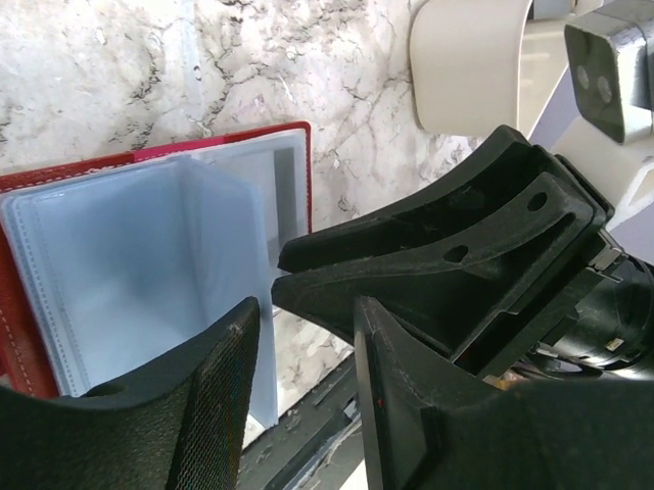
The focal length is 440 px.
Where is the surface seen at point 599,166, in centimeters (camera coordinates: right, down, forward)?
(10.2, -2.9, 16.5)

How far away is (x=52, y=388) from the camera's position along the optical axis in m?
0.153

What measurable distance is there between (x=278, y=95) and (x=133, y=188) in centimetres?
9.4

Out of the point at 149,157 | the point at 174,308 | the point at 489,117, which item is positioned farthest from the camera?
the point at 489,117

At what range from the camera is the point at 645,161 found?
0.149m

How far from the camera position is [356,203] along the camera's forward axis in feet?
1.001

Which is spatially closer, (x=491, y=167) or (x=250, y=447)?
(x=491, y=167)

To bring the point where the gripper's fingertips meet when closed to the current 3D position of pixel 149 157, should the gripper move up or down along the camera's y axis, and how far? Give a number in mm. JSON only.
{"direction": "up", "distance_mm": 54}

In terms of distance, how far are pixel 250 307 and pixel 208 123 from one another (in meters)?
0.098

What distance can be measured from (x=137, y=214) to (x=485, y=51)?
0.242 meters

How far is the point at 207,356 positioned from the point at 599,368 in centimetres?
18.5

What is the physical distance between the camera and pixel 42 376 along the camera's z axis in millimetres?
150

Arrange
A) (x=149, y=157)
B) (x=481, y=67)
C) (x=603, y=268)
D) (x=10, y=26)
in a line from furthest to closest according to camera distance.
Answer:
(x=481, y=67) → (x=149, y=157) → (x=603, y=268) → (x=10, y=26)

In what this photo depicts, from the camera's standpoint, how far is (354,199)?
30.2 cm

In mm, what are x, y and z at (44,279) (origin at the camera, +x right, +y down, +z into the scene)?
(-90, 11, 141)

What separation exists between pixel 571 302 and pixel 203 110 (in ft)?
0.539

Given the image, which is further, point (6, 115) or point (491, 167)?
point (491, 167)

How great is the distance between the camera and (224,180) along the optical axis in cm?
15.9

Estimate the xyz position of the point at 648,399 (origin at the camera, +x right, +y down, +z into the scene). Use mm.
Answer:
(24, 12, 33)

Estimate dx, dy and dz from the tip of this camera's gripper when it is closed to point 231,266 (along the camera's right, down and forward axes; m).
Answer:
(-0.031, -0.012, 0.025)

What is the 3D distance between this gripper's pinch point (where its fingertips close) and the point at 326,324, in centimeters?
4.8

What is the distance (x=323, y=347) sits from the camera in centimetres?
31.0

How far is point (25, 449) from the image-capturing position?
0.038 m

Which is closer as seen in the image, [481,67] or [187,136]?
[187,136]

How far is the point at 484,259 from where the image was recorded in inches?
6.21

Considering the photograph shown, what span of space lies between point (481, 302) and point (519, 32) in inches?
7.66

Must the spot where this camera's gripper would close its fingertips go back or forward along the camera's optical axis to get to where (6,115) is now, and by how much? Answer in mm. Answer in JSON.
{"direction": "back", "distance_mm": 18}
